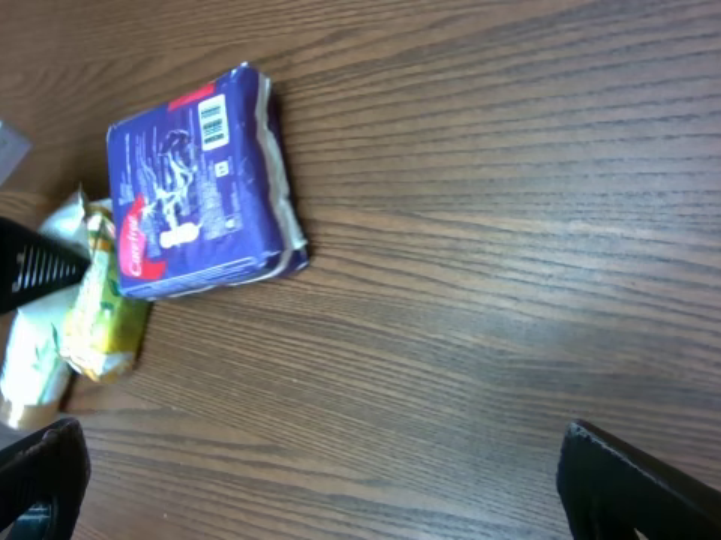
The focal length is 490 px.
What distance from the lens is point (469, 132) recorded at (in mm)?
288

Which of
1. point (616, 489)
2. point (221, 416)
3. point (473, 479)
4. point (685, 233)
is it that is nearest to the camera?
point (616, 489)

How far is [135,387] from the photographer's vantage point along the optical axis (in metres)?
0.381

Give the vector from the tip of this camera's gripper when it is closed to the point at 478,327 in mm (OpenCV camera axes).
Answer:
(74, -2, 186)

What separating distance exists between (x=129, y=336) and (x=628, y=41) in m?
0.367

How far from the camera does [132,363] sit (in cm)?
37.8

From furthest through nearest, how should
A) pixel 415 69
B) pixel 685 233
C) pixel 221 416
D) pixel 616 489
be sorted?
pixel 221 416 > pixel 415 69 > pixel 685 233 > pixel 616 489

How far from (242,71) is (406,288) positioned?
0.165 m

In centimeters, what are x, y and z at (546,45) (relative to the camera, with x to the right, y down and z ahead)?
(10.1, -12.3, 27.4)

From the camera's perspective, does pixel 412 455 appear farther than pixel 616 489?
Yes

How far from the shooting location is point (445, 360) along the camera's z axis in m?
0.287

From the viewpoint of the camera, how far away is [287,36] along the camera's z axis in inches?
13.45

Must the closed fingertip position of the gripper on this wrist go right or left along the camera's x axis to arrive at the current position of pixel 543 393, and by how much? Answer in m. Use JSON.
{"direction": "right", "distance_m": 0.104}

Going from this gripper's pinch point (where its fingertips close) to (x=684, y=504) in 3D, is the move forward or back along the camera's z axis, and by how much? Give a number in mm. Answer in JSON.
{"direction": "back", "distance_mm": 28}

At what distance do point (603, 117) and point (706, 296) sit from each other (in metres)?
0.101

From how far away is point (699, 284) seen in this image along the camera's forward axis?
24.2 cm

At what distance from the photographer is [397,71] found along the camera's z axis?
0.308 meters

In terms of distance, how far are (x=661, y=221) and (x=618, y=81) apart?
0.075m

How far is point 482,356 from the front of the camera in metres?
0.278

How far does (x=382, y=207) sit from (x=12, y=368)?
0.322m

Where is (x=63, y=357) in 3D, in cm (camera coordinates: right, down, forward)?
(-23.0, 6.8, 35.9)

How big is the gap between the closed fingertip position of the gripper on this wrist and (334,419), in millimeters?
226

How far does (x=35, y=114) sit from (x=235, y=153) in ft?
1.037

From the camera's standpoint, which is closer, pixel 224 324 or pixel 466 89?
pixel 466 89

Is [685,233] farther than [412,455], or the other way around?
[412,455]

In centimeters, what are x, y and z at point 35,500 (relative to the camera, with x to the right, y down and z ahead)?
(-5.3, 3.8, 7.5)

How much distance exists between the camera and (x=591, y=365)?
0.258 m
